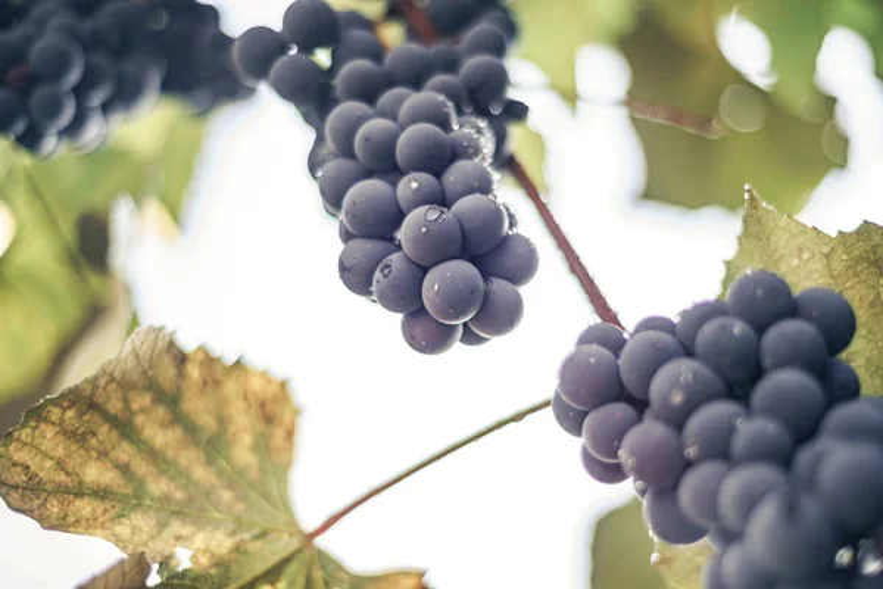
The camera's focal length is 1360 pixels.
Which is more close to camera, the vine stem at (424, 464) or the individual grape at (791, 535)? individual grape
Let's figure out how wide the individual grape at (791, 535) is. Use cm. 1.6
Tell me the actual length of the vine stem at (424, 464). Use cm. 7.5
Distance of the individual grape at (791, 535) relative to the vine stem at (424, 464), in cm? 13.0
